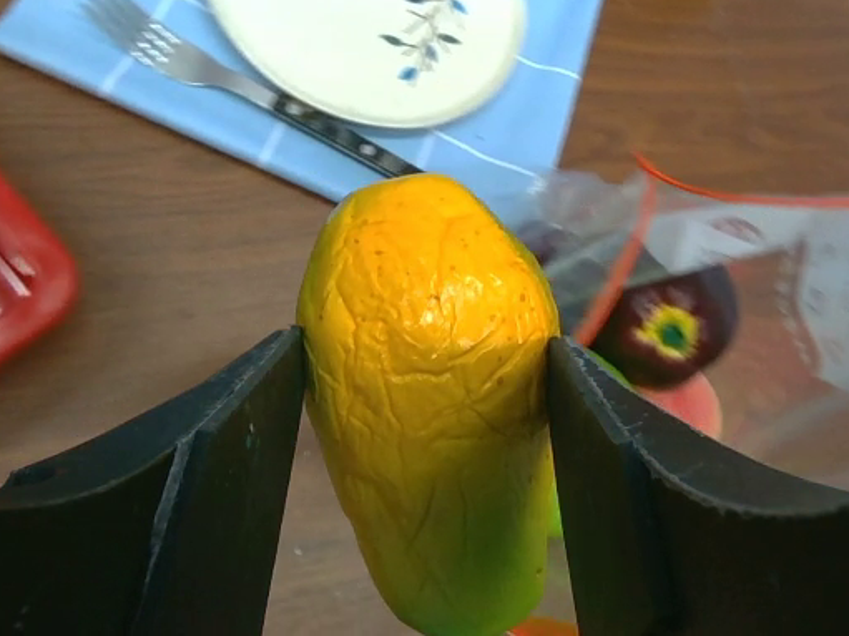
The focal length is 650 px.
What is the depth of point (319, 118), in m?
0.36
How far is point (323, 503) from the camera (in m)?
0.33
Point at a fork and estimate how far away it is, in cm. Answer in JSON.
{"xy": [251, 90], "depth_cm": 35.2}
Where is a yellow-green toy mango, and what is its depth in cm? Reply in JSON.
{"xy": [427, 386], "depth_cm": 12.7}
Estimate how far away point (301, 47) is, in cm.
36.9
